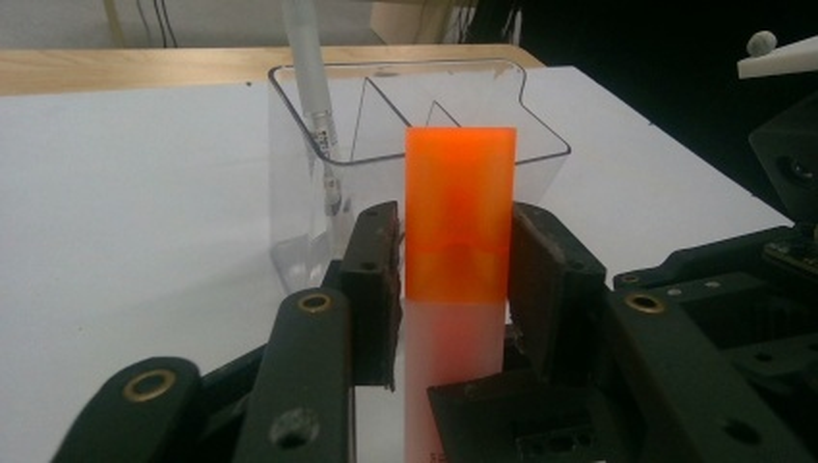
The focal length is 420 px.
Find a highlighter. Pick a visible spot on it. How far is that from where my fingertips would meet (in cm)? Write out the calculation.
Where the fingertips would meet: pixel (446, 239), depth ≈ 11.2 cm
Highlighter: pixel (458, 157), depth ≈ 8.6 cm
Ahead = object depth − fingertip depth = 8.6 − 11.2 = -2.6 cm
Right of the fingertips ≈ 0.0 cm
Down from the fingertips ≈ -1.7 cm
Distance = √(ahead² + right² + down²) = √((-2.6)² + 0.0² + (-1.7)²) = 3.1 cm
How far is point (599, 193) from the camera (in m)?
0.34
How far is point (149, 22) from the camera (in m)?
1.51
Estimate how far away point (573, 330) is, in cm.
7.2
